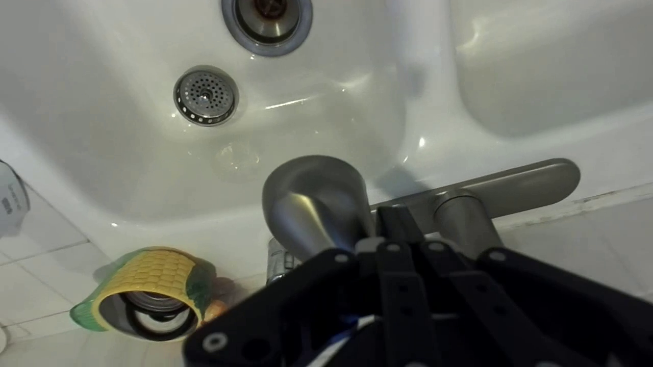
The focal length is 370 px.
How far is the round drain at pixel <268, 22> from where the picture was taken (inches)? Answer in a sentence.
The distance between the lens and the round drain at pixel <268, 22> is 19.4 in.

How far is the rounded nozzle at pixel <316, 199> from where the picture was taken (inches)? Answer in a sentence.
The distance between the lens and the rounded nozzle at pixel <316, 199> is 6.8 in.

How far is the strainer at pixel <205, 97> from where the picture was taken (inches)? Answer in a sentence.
The distance between the lens and the strainer at pixel <205, 97> is 20.8 in.

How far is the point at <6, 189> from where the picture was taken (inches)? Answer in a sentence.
The distance between the lens and the point at <6, 189> is 14.4 in.

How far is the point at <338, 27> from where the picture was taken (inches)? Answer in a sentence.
The distance between the lens and the point at <338, 27> is 19.5 in.

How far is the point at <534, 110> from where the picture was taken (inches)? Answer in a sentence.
The distance between the lens and the point at <534, 110> is 16.6 in.

